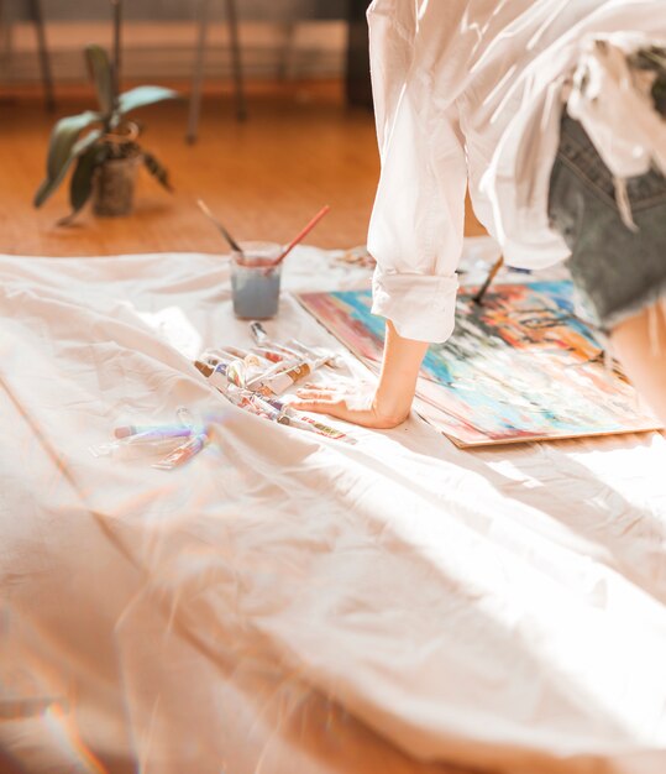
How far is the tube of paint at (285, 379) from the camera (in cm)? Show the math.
Opposite edges: (247, 388), (324, 361)
True span parallel to the image plane ~ 11.9 cm
Span in pixels = sqrt((324 - 247)**2 + (388 - 361)**2) = 82 px
Focal length ~ 1080 px
Distance = focal length * true span / span in pixels = 1080 * 11.9 / 82 = 156.7 cm
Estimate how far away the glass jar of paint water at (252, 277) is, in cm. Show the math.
Opposite edges: (256, 243), (256, 321)
True span parallel to the image plane ~ 13.1 cm
Span in pixels = 321 - 243 = 78 px
Distance = focal length * true span / span in pixels = 1080 * 13.1 / 78 = 181.4 cm
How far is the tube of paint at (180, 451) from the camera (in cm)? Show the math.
Opposite edges: (161, 469), (206, 430)
True span parallel to the image plane ~ 7.2 cm
Span in pixels = sqrt((206 - 161)**2 + (469 - 430)**2) = 60 px
Distance = focal length * true span / span in pixels = 1080 * 7.2 / 60 = 129.6 cm
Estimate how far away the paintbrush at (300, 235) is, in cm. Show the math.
Opposite edges: (329, 206), (273, 265)
True span parallel to the image plane ~ 13.5 cm
Span in pixels = sqrt((329 - 273)**2 + (265 - 206)**2) = 81 px
Distance = focal length * true span / span in pixels = 1080 * 13.5 / 81 = 180.0 cm
